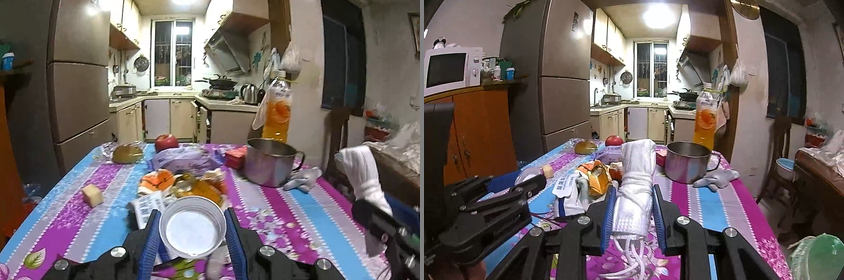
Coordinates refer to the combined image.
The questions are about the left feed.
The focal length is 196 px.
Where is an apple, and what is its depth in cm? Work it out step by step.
Location: (165, 141)
Edge pixels: (155, 145), (177, 139)
Span in the image = √((177 - 155)² + (145 - 139)²) = 23 px
Physical span ≈ 7.0 cm
Depth = focal length × physical span / span in the image = 196 × 7.0 / 23 = 59.7 cm
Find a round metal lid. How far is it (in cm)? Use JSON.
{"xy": [192, 233], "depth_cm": 11.7}
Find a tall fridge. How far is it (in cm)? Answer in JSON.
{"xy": [77, 53], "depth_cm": 67.2}
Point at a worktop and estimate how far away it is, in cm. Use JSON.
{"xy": [287, 213], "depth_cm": 36.5}
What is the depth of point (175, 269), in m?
0.243
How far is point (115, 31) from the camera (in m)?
1.689
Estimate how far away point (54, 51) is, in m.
0.515
